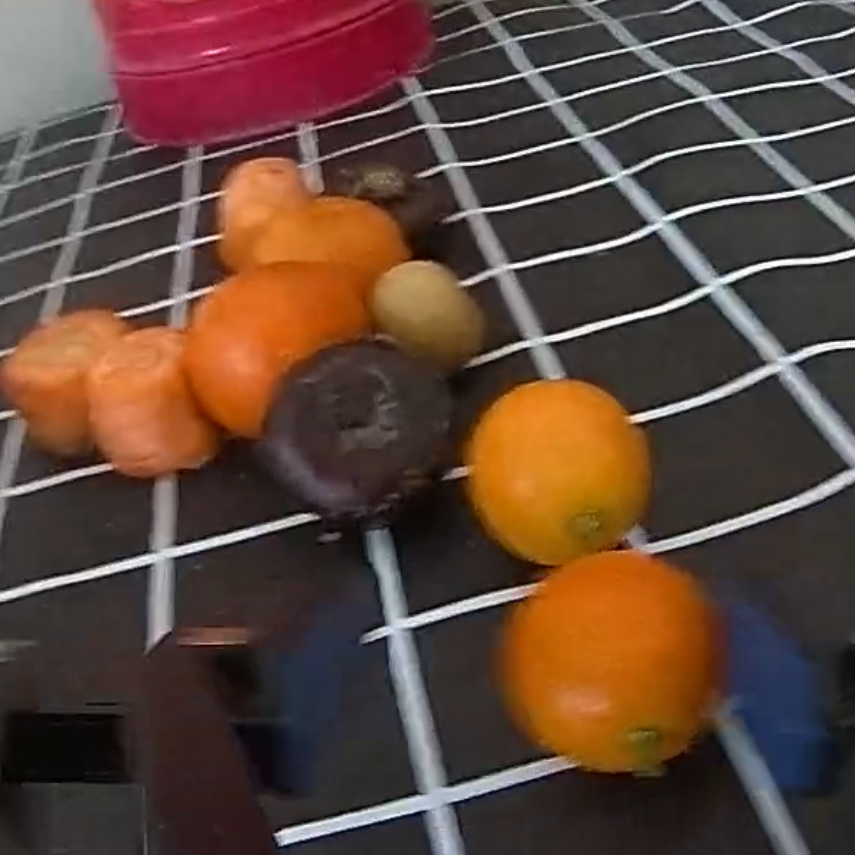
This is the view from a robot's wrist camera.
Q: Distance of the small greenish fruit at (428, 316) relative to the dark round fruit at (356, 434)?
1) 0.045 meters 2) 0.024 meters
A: 1) 0.045 meters
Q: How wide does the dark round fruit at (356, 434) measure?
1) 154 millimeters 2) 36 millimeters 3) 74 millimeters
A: 2) 36 millimeters
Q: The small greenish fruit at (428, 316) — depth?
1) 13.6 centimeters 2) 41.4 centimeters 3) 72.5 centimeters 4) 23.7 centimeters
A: 4) 23.7 centimeters
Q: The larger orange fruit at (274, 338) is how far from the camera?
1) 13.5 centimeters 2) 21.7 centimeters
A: 2) 21.7 centimeters
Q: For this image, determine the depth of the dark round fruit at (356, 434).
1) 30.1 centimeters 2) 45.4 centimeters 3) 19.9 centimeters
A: 3) 19.9 centimeters
